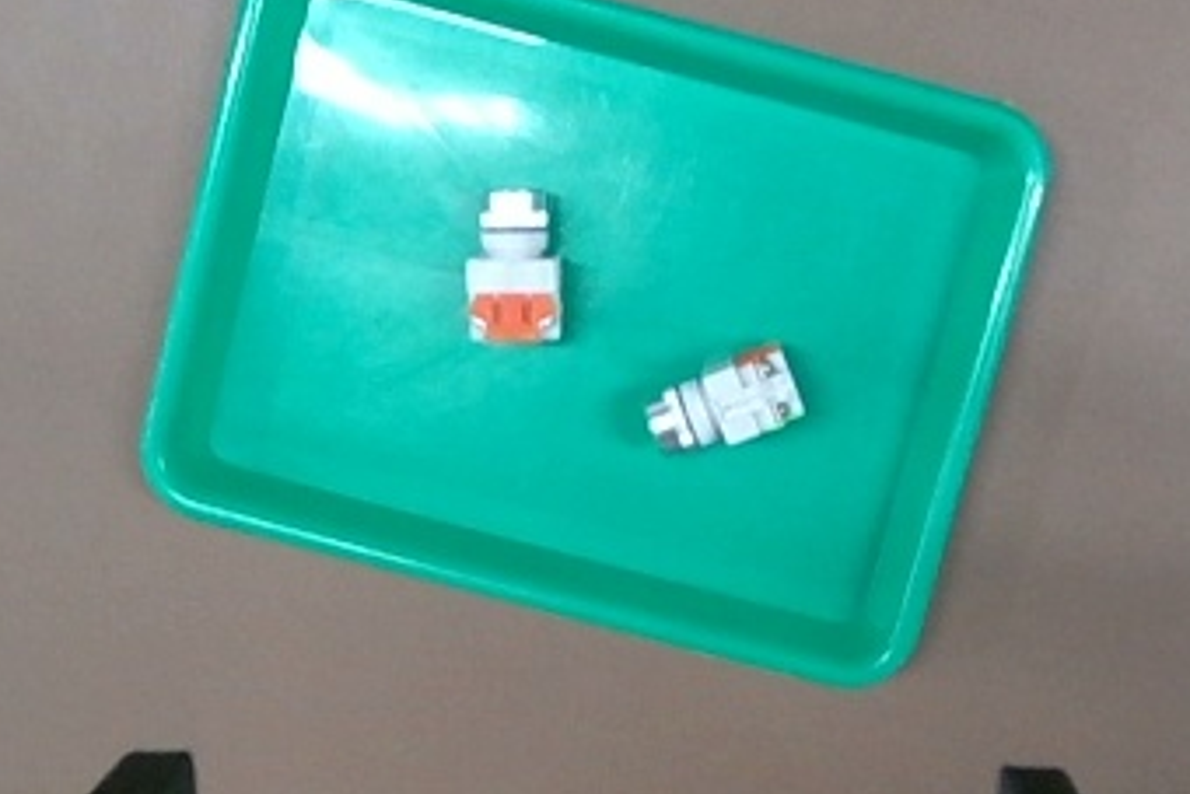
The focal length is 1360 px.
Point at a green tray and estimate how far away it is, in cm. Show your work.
Position in the image: (754, 194)
Edge pixels: (197, 204), (982, 412)
Span in the image = sqrt((982 - 197)^2 + (412 - 204)^2) = 812 px
True span: about 33.6 cm
Depth = focal length * true span / span in the image = 1360 * 33.6 / 812 = 56.3 cm
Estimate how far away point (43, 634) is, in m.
0.60
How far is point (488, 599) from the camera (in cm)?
59.6
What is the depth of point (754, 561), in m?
0.59
